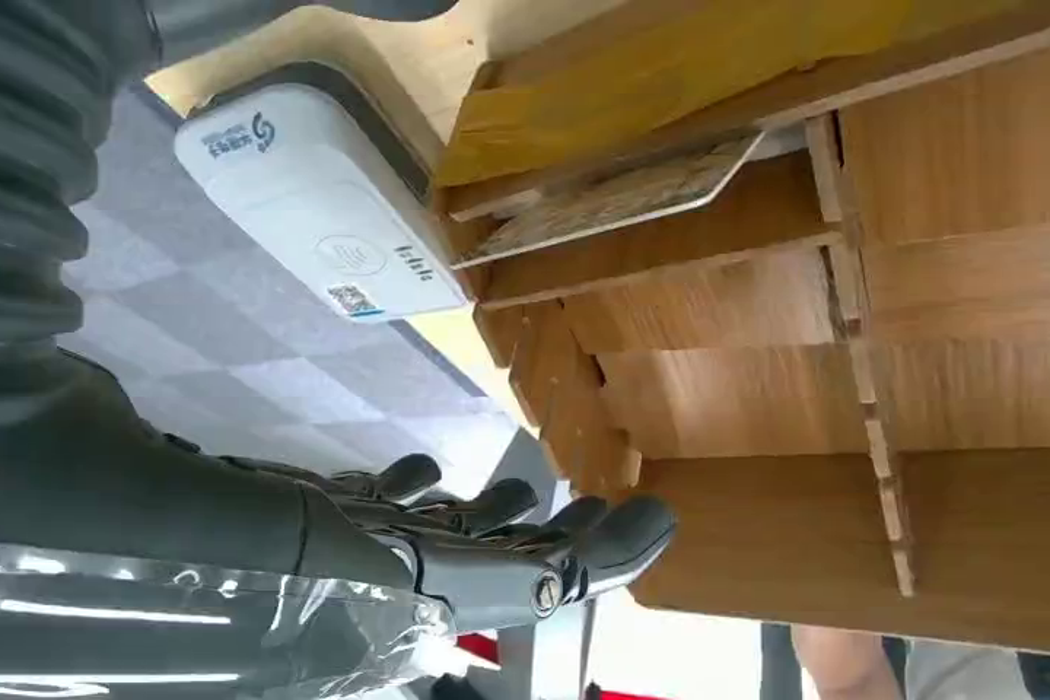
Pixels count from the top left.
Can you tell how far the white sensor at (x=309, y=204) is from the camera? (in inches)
It's about 9.7 in away.
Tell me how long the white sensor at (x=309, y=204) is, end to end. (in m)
Maybe 0.118 m.
